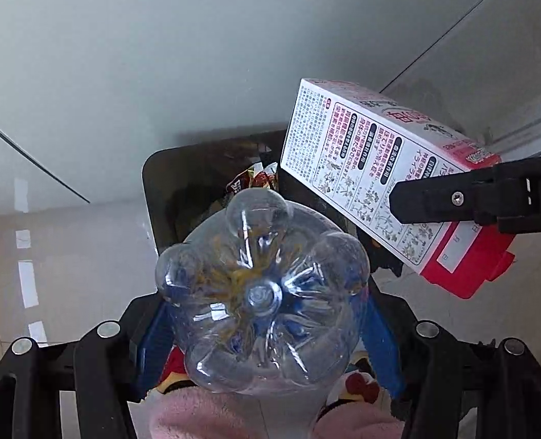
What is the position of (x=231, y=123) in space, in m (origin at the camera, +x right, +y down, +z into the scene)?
(-0.041, -0.100, 0.318)

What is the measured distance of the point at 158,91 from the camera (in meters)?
0.227

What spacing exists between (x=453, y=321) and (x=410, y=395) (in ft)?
3.166

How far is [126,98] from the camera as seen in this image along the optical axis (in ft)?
0.734

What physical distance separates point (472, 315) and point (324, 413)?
58.1 centimetres

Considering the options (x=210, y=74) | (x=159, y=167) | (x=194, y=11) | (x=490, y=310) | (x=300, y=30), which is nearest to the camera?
(x=194, y=11)

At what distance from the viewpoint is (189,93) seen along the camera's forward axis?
0.791ft

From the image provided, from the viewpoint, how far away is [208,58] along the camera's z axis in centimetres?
19.8

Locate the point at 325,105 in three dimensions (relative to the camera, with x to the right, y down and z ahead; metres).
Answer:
(0.029, -0.059, 0.155)

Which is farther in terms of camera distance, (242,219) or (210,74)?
(210,74)

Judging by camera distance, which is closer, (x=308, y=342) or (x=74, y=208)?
(x=308, y=342)

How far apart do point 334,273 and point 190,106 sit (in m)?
0.228

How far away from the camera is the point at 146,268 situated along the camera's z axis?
0.623 m

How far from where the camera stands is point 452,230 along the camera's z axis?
11.9cm

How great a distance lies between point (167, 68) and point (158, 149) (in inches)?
6.45

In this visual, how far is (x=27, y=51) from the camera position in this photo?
5.13 inches

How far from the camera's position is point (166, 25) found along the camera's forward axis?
0.502 ft

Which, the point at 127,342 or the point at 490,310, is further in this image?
the point at 490,310

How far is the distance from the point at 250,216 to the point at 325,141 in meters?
0.083

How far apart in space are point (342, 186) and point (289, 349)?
0.320ft

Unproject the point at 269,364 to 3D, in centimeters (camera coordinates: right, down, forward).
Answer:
(0.0, 4.3, 8.6)

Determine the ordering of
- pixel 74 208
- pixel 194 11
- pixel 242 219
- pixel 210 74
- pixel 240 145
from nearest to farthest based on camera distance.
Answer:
pixel 242 219
pixel 194 11
pixel 210 74
pixel 240 145
pixel 74 208

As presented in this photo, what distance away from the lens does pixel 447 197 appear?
10.8cm
